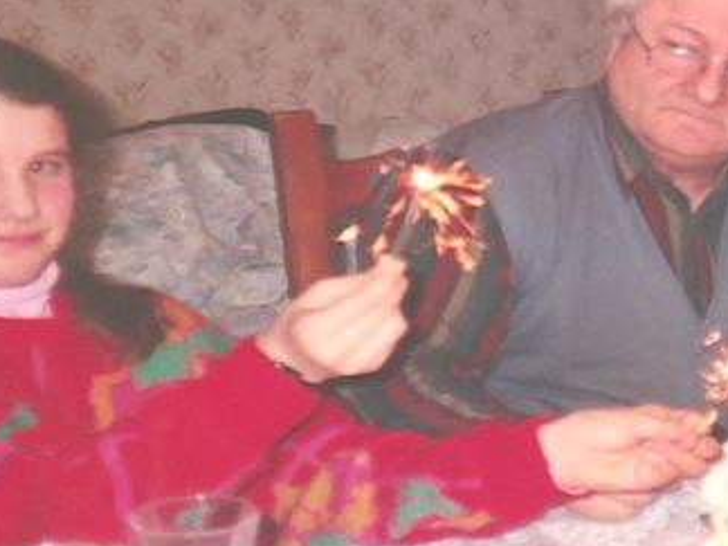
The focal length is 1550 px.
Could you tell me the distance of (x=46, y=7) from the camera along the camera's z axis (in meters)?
3.32

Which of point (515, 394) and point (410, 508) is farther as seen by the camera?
point (515, 394)

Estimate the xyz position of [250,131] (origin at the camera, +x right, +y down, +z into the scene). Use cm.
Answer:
(-20, -25, 274)

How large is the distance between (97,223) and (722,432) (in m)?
1.10

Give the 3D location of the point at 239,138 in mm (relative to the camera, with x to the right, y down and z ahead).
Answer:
(-217, -235, 2705)

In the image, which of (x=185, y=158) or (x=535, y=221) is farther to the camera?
(x=185, y=158)

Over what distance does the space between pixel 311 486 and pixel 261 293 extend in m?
1.23

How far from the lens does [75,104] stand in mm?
1410

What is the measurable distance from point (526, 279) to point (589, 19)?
2343mm

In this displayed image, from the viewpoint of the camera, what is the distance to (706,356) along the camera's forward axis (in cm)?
182

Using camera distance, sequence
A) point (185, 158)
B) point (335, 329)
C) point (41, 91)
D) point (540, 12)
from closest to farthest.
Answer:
point (335, 329) → point (41, 91) → point (185, 158) → point (540, 12)

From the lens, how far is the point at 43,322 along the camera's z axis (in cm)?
139

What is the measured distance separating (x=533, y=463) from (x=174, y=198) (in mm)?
1417

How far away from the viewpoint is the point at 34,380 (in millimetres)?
1373

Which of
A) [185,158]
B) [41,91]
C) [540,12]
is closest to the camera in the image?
[41,91]

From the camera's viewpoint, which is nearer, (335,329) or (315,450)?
(335,329)

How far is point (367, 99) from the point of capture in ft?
12.3

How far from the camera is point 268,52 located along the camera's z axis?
3602 millimetres

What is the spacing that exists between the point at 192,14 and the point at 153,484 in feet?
8.06

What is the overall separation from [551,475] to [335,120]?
2514 millimetres

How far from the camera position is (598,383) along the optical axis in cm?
185

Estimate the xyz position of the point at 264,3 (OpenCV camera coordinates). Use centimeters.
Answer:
(-23, -62, 358)

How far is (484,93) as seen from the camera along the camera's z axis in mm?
3915
